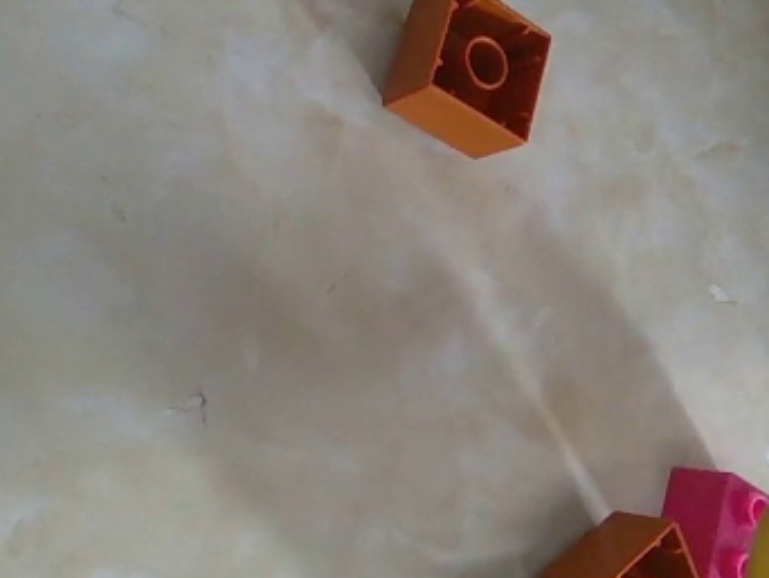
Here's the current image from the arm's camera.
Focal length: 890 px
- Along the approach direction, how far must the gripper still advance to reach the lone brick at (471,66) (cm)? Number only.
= 14.6
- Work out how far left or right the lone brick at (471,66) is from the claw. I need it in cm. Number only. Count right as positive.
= 4.1
